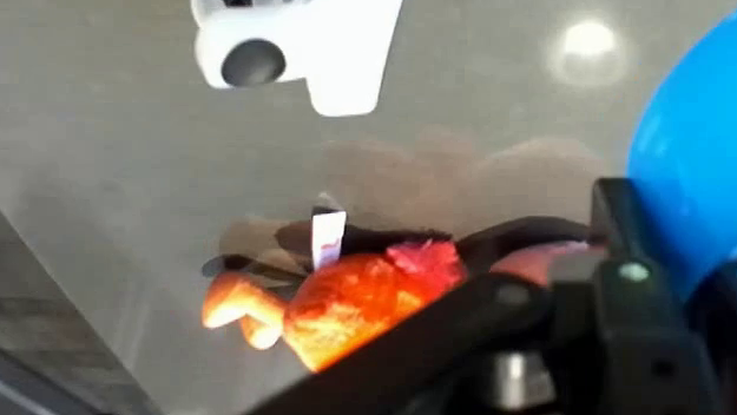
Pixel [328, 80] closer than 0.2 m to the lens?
Nope

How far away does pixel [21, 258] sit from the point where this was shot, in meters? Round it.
The depth is 2.61 m.

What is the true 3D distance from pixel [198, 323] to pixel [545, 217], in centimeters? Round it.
I'd say 26 cm.

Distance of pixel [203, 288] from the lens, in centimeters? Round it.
It's about 54 cm away.

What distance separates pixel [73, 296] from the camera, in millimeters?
Estimated at 564 mm.

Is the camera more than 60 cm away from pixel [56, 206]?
Nope

